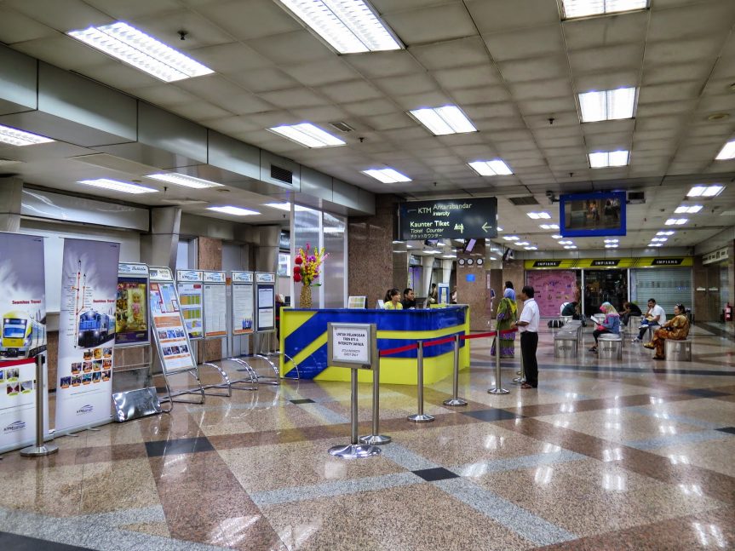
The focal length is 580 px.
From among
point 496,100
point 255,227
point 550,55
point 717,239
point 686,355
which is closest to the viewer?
point 550,55

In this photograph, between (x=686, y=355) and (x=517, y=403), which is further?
(x=686, y=355)

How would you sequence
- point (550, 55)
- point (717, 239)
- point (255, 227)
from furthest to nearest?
point (717, 239) > point (255, 227) > point (550, 55)

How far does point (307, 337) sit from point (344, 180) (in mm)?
3184

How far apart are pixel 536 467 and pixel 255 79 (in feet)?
14.2

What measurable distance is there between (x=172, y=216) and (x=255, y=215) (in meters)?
2.11

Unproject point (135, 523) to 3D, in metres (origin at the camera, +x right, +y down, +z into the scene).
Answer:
(-1.35, 1.44, 3.35)

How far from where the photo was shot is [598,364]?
1071 cm

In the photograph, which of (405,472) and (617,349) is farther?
(617,349)

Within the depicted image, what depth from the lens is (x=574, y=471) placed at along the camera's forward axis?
13.8ft

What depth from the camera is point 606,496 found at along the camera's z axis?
3674 millimetres

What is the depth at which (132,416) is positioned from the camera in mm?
6141

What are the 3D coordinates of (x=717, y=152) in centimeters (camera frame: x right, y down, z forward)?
(526, -184, 866)

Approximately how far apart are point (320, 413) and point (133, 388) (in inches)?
87.5

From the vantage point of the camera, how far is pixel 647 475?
409 cm

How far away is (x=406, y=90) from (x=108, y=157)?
12.4 feet

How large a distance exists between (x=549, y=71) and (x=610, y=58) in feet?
1.79

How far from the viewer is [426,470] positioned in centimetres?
424

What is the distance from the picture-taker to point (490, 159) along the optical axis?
9.02m

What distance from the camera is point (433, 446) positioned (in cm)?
491

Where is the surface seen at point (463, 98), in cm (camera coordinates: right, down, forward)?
(104, -192, 625)

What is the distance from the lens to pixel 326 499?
144 inches

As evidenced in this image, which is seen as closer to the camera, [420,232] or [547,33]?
[547,33]
